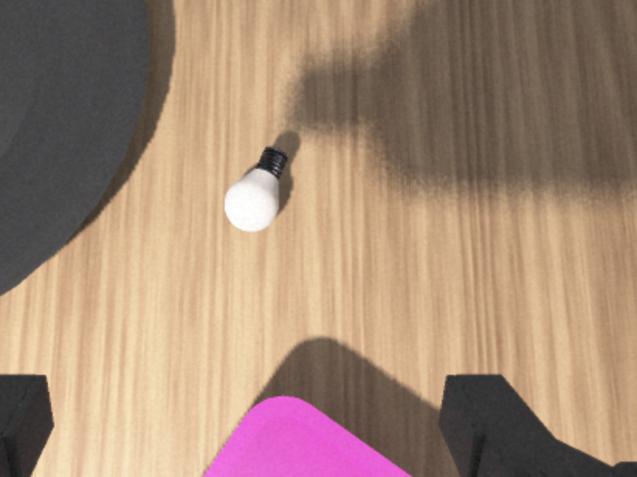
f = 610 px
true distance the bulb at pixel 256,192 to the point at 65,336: 4.0 in.
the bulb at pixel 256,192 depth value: 9.9 in.
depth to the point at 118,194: 10.6 in.
